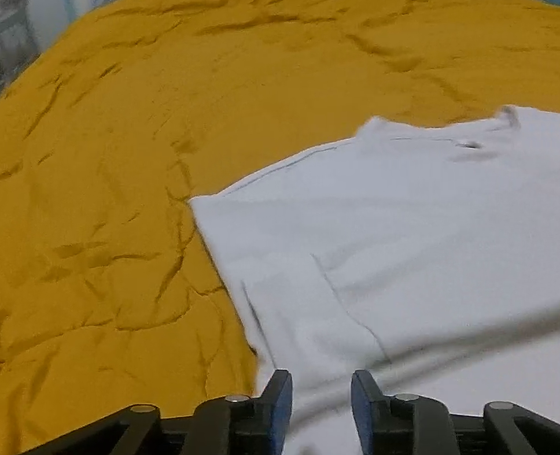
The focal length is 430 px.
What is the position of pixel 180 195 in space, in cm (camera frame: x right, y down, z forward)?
(-8.8, -2.9, 37.4)

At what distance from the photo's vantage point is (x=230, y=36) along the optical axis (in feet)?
2.738

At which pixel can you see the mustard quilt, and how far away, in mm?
(58,237), 355 mm

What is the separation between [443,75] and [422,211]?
0.303 m

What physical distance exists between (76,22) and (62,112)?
0.576m

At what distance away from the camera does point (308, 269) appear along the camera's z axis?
10.77 inches

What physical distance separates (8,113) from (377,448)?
0.844 meters

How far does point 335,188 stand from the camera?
0.343 metres

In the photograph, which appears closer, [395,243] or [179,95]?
[395,243]

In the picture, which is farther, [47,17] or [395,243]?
[47,17]

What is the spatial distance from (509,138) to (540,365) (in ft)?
0.885

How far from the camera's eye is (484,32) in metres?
0.668

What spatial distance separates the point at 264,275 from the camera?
10.79 inches

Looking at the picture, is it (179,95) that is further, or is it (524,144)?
(179,95)

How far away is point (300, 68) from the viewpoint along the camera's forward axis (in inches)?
23.60

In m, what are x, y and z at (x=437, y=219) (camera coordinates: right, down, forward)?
(0.113, -0.007, 0.294)

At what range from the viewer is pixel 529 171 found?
32.9cm

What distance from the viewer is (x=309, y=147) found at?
0.410 m
